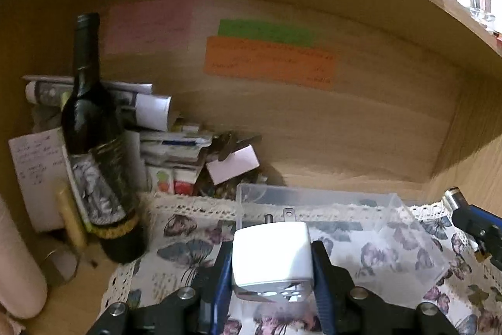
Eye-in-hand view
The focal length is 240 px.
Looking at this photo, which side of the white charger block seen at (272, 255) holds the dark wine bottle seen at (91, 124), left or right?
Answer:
Left.
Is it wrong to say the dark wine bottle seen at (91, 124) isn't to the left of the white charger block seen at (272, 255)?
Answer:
Yes.
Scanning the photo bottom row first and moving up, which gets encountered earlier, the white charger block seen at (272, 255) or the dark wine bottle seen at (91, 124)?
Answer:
The white charger block.
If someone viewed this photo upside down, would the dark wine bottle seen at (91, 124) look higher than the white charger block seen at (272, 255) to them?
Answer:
No.
